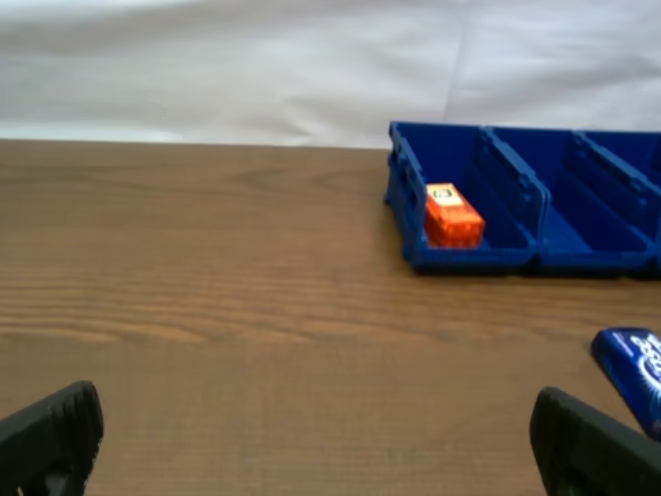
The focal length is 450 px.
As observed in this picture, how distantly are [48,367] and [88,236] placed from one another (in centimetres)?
15.5

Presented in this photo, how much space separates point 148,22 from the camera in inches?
19.26

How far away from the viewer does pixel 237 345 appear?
31.0 cm

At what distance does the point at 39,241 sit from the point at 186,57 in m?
0.269

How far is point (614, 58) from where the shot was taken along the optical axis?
56.1 centimetres

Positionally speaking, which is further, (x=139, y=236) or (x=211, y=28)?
(x=211, y=28)

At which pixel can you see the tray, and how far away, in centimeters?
(592, 254), 38.1 centimeters

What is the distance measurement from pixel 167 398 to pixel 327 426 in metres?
0.100

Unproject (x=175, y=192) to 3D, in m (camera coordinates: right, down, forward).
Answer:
(-0.169, -0.061, 0.477)

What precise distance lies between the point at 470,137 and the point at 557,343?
0.751 feet

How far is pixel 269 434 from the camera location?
0.257m

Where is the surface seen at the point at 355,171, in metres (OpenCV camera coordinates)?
(0.031, -0.093, 0.550)

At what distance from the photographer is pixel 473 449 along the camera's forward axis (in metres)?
0.261

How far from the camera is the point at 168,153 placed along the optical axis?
1.815 ft

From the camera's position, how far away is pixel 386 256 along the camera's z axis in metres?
0.410

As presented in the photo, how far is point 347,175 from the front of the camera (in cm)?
54.1

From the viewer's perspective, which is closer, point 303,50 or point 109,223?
point 109,223

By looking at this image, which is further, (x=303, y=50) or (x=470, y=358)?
(x=303, y=50)
